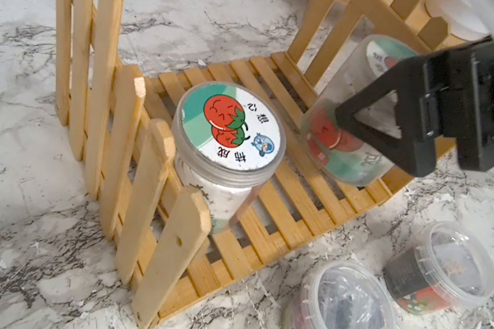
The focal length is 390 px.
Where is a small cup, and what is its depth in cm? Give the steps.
Location: (440, 276)
Endpoints: (406, 310), (478, 242)
Span in pixels = √((478 − 406)² + (310 − 242)²) = 99 px
Real span ≈ 8.5 cm
Distance = focal length × real span / span in pixels = 390 × 8.5 / 99 = 33.5 cm
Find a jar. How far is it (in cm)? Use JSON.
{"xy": [228, 134], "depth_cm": 27.1}
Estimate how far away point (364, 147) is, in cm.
30.3
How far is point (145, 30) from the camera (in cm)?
47.4
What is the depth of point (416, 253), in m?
0.336
